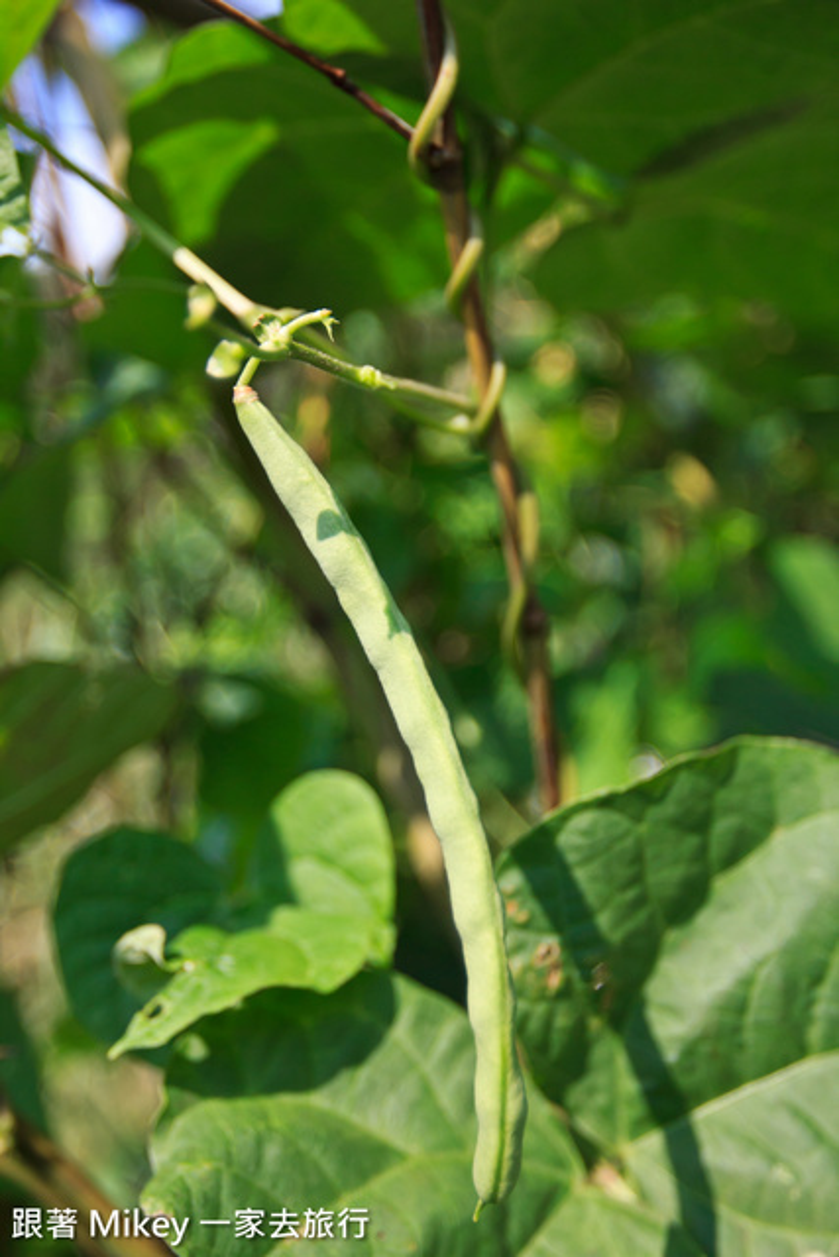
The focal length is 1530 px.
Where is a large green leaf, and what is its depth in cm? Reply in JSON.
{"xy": [344, 1124], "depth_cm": 24.8}
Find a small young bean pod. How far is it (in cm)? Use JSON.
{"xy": [435, 780], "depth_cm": 20.4}
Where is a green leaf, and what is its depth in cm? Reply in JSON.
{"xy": [224, 933], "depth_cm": 27.0}
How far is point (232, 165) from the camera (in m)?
0.303
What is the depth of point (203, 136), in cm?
29.5
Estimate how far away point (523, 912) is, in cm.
24.7
